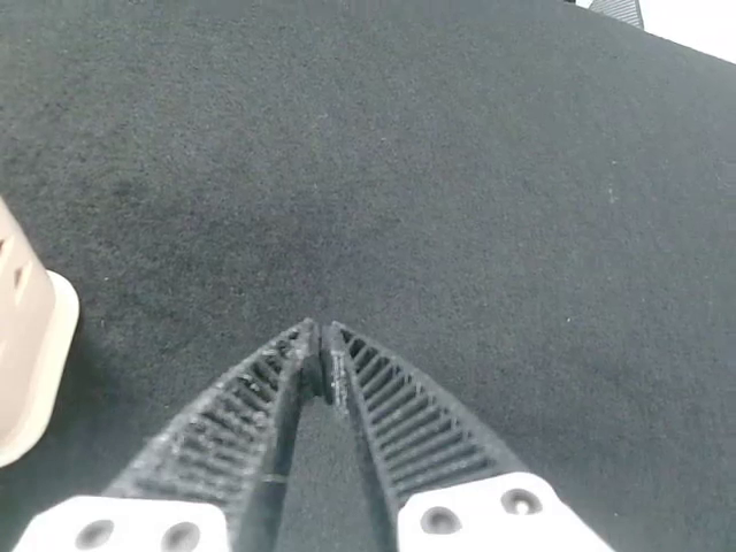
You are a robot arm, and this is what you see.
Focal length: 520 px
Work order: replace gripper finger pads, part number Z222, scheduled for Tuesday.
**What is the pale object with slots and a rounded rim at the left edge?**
It looks like part of a plastic basket or container, cut off by the edge of the photo.

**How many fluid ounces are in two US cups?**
Two US cups hold 16 US fluid ounces.

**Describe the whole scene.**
A gripper with two dark, ribbed fingers and white mounts reaches in from the bottom over a mostly bare, dark grey surface. A pale slotted object is partly visible at the left edge. At the top right corner, the dark surface ends and a bright white area shows beyond it.

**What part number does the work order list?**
Part number Z222

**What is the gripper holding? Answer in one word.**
Nothing

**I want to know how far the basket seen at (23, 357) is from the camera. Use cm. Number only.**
16.4

